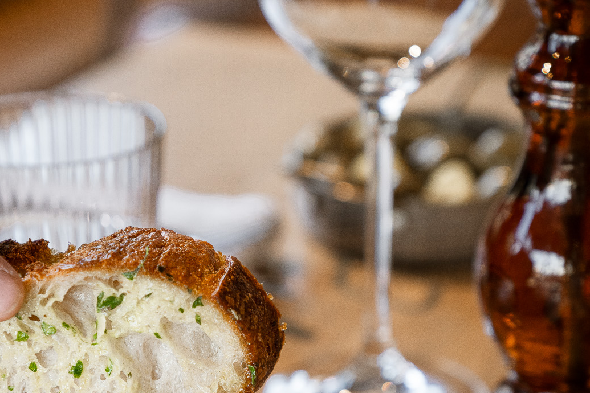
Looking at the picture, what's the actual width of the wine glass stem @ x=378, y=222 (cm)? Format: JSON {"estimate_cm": 1.0}
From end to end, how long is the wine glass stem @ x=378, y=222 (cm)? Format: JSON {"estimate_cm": 9.7}
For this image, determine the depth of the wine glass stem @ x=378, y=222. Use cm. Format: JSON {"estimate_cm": 70.4}
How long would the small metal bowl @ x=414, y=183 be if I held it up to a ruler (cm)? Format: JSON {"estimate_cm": 9.4}
